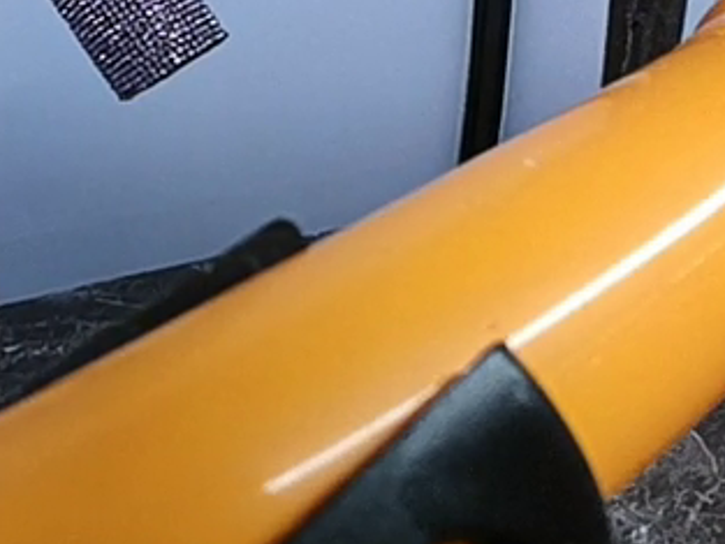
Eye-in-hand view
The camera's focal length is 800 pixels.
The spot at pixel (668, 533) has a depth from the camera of 0.370m.
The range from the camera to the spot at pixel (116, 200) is 0.603m.
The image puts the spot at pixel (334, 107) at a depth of 0.723m.
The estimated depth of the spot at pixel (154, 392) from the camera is 0.052m.
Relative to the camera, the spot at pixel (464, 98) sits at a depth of 0.840m.
